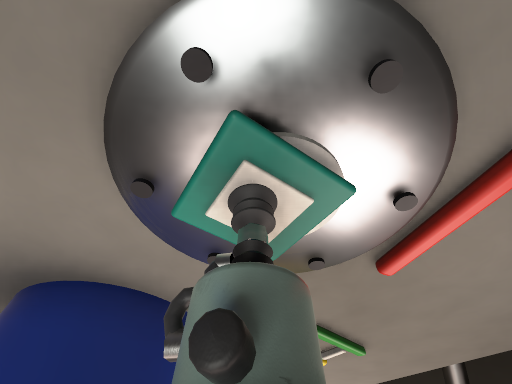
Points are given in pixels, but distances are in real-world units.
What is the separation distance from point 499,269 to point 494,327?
138 mm

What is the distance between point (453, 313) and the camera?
0.26 m

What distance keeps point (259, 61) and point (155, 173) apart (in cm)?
8.0

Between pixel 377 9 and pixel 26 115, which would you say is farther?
pixel 26 115

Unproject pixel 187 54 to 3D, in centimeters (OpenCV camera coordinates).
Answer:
(-2.6, -5.2, 9.1)

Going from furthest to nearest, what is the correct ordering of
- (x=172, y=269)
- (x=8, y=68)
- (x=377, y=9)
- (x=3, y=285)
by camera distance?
(x=3, y=285) > (x=172, y=269) > (x=8, y=68) > (x=377, y=9)

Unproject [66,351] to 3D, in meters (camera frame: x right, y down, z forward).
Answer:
(-0.150, 0.126, 0.190)

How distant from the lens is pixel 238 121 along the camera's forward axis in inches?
3.73

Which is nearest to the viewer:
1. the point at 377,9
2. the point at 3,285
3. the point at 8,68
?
the point at 377,9

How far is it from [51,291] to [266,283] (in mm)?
261

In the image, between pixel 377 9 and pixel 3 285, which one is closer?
pixel 377 9

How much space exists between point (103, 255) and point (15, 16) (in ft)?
0.55

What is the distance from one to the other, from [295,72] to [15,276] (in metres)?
0.31

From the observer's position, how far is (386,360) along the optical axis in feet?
1.20

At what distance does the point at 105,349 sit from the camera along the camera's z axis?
0.20 m

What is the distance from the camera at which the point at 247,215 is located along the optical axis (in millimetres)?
102

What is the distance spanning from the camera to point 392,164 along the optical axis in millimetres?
127

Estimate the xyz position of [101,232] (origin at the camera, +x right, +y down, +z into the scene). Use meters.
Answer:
(-0.119, 0.031, 0.186)

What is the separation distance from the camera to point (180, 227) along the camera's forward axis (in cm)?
16.2

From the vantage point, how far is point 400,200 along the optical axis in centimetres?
13.6

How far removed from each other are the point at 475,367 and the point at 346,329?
1947mm

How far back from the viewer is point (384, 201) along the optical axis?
143mm

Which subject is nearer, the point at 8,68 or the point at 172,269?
the point at 8,68
